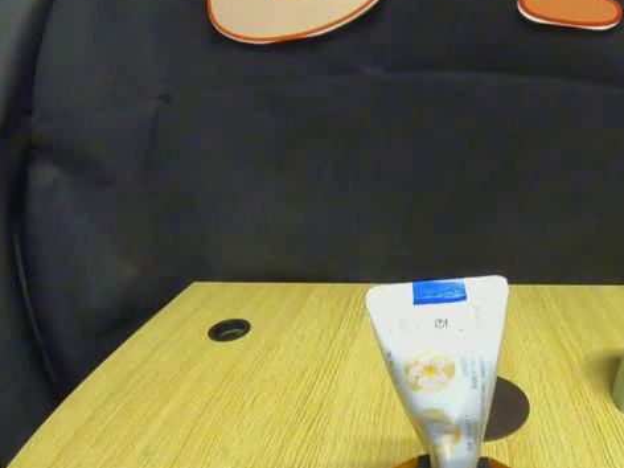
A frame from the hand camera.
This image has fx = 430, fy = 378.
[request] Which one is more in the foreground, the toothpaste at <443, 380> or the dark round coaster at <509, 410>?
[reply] The toothpaste is closer to the camera.
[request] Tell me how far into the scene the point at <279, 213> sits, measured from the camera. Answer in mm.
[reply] About 609 mm from the camera.
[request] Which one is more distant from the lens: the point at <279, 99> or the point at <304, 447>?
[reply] The farther one is the point at <279, 99>.
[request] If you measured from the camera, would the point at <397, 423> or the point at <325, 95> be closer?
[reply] Should be the point at <397, 423>.
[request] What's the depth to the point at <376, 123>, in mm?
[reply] Roughly 523 mm.
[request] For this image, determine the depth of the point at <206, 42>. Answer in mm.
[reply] It's roughly 553 mm from the lens.
